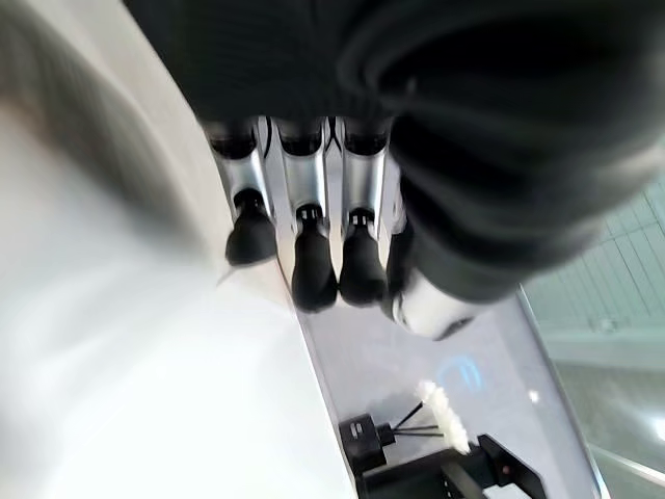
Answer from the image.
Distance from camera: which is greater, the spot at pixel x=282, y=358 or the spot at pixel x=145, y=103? the spot at pixel x=282, y=358
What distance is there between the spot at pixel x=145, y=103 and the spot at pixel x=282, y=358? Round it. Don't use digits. fourteen centimetres
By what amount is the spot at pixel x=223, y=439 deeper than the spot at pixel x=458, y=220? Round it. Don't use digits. four centimetres
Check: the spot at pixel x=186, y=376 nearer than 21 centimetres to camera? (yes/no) yes
